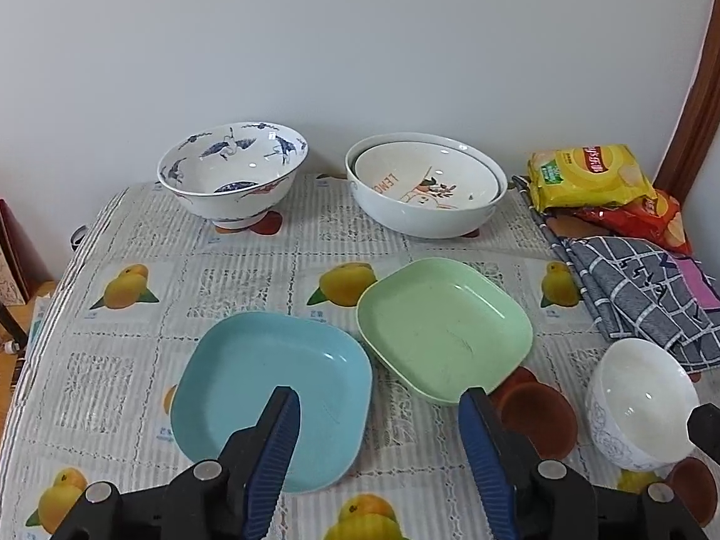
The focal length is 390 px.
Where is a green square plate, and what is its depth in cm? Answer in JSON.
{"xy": [442, 327], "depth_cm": 35.9}
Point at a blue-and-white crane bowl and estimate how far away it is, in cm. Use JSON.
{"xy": [231, 173], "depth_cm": 46.9}
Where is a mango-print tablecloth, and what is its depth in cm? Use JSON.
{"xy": [128, 358], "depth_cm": 29.9}
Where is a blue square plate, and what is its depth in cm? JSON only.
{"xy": [259, 358], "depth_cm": 30.6}
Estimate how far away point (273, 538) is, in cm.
22.1
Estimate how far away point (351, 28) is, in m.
0.40
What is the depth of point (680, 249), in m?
0.43
